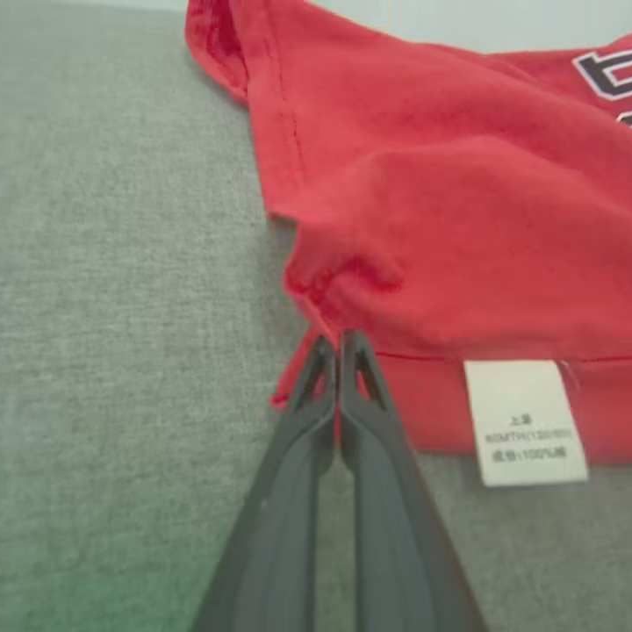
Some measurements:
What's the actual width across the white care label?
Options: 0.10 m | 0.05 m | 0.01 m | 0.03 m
0.03 m
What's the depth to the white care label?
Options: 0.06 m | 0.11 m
0.11 m
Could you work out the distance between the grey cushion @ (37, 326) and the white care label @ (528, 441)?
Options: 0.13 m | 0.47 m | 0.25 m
0.13 m
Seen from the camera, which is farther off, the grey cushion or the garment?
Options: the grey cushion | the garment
the garment
